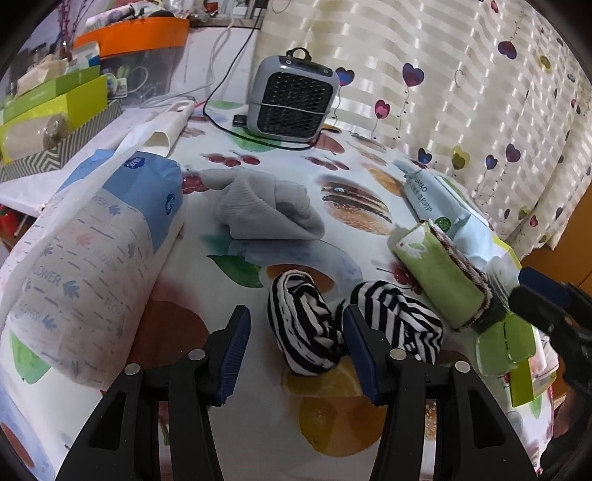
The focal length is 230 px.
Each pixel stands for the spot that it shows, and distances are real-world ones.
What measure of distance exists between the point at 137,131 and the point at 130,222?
0.063 meters

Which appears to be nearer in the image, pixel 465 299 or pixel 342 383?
pixel 342 383

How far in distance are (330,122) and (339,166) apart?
24.5 centimetres

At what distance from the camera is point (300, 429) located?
3.99 inches

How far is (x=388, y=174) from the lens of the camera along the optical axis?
1.184 feet

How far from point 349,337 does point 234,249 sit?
10.8 cm

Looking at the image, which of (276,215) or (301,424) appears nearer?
(301,424)

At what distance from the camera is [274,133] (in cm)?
30.3

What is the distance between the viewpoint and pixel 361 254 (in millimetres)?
205

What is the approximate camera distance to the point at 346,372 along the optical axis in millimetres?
131

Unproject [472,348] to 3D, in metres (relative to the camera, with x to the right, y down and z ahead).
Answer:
(0.184, 0.101, 0.167)

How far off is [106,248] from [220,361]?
2.77 inches

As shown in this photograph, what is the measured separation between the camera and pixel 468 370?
57 millimetres

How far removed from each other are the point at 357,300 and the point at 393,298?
2.6 cm

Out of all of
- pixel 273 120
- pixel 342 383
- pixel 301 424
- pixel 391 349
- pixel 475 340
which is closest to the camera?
pixel 391 349

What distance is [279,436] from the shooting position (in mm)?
96

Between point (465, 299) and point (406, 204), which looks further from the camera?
point (406, 204)

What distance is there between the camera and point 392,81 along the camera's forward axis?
0.399 meters

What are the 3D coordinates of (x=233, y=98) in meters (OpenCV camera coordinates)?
(-0.156, -0.383, 0.463)

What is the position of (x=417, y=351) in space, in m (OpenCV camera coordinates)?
(0.089, 0.072, 0.137)

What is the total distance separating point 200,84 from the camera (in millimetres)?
436

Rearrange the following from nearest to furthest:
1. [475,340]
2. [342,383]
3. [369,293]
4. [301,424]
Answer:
[301,424]
[342,383]
[369,293]
[475,340]

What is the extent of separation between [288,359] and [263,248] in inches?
3.82
